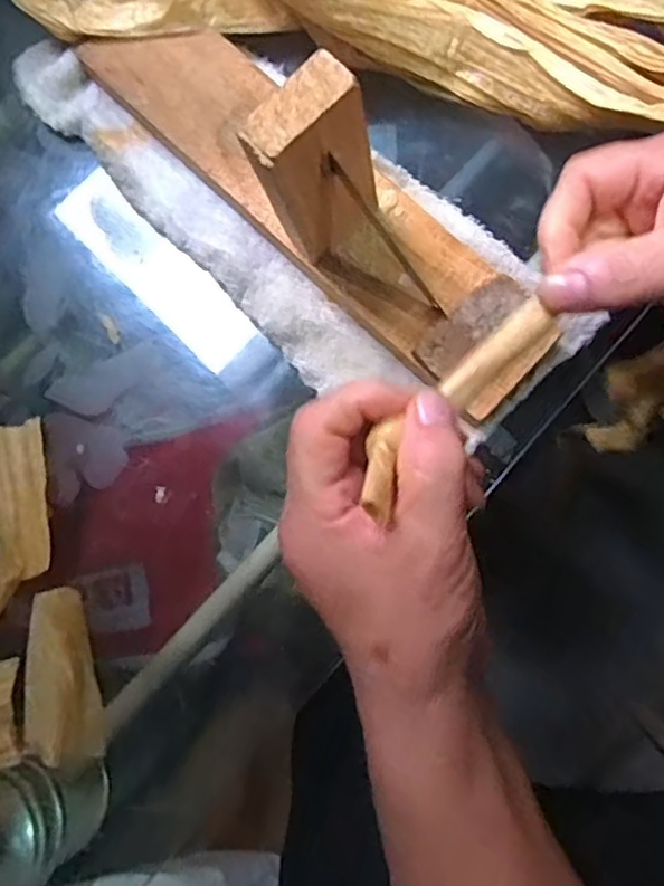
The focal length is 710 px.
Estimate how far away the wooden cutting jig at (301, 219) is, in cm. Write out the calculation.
Opposite edges: (85, 44), (446, 373)
True span ≈ 20.7 cm
Span in the image = √((446 − 85)² + (373 − 44)²) = 488 px
Depth = focal length × true span ÷ span in the image = 710 × 20.7 ÷ 488 = 30.1 cm
